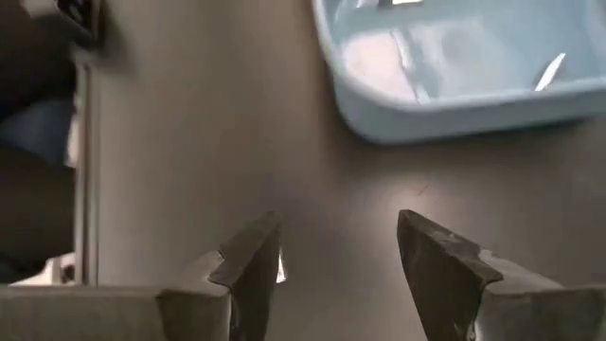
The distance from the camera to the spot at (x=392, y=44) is 28.2 centimetres.
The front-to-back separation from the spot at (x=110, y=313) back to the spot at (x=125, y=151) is 24.7 centimetres.
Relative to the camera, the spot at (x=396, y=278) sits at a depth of 24.4 centimetres.
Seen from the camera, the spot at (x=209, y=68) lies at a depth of 29.6 centimetres.
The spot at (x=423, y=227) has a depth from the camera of 8.9 centimetres.
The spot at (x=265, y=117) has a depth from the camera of 28.0 centimetres.
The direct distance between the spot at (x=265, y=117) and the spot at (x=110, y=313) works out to 25.4 centimetres.
